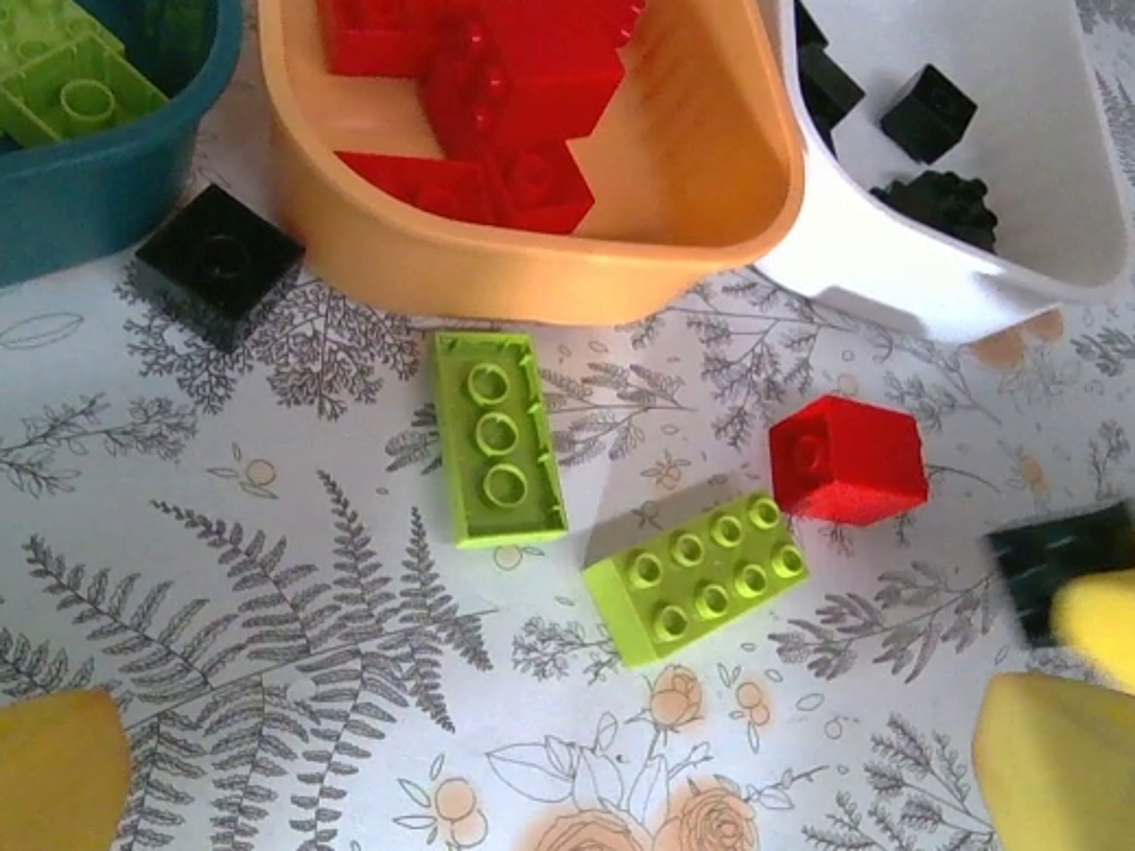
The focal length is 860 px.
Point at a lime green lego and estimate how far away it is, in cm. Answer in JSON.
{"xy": [493, 425], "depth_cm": 25.4}
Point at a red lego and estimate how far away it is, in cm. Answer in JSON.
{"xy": [847, 458], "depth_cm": 27.1}
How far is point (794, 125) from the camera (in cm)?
26.9
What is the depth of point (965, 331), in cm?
33.7
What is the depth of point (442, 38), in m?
0.27
